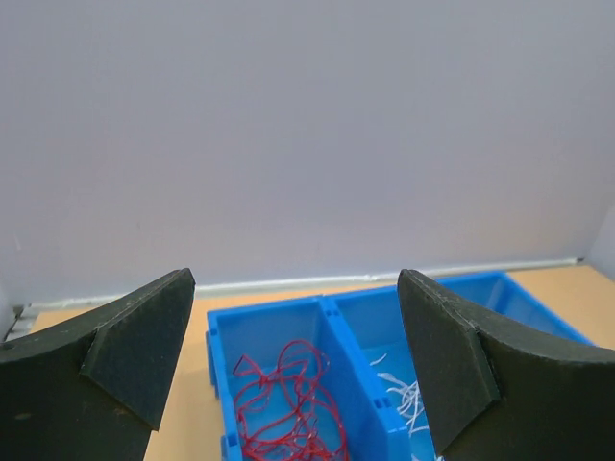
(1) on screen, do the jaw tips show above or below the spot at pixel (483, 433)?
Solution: above
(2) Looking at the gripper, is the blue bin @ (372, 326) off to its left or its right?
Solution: right
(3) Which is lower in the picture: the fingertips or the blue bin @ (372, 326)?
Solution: the blue bin @ (372, 326)
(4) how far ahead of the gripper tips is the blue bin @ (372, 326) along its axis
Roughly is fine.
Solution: 16 centimetres
